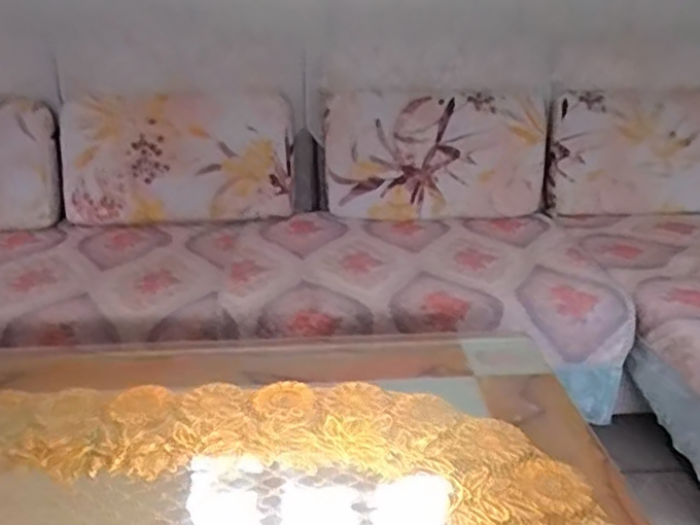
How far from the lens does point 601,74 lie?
1.70 m

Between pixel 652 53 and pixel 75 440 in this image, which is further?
pixel 652 53

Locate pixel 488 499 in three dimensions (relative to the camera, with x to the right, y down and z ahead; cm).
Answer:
(14.2, 24.3, 67.0)

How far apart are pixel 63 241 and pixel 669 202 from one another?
1.57 metres

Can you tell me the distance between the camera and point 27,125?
153.7cm

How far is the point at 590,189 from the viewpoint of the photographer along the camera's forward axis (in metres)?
1.78

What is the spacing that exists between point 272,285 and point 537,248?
2.141 feet

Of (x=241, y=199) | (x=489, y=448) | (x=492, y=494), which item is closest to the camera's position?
(x=492, y=494)

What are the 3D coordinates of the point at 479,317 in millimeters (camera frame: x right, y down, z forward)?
(254, 108, 1285)

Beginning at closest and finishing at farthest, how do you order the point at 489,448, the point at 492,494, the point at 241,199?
the point at 492,494, the point at 489,448, the point at 241,199

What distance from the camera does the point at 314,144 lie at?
1.80 m

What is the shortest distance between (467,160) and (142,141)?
31.34 inches

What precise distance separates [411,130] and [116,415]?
108.5 centimetres

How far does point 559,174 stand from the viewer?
1732 millimetres

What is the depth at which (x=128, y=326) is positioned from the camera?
4.144 ft

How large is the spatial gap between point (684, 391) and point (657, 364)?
0.314ft

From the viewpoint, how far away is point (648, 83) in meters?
1.70

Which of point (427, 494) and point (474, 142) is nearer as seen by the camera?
point (427, 494)

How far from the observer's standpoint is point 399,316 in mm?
1273

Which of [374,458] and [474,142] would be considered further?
[474,142]

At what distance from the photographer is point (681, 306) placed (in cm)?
126.4

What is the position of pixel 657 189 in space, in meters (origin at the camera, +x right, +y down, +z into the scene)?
(0.834, -0.197, 1.773)

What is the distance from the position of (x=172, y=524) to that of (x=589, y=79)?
1530mm
